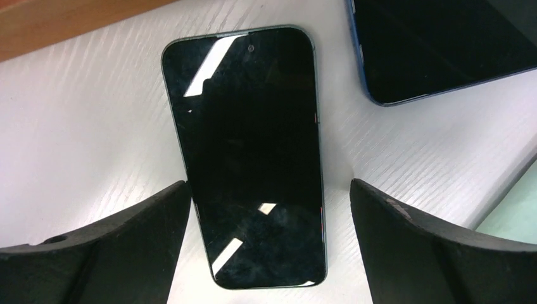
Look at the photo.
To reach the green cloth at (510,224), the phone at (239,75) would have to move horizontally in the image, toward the right.
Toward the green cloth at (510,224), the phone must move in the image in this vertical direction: down.
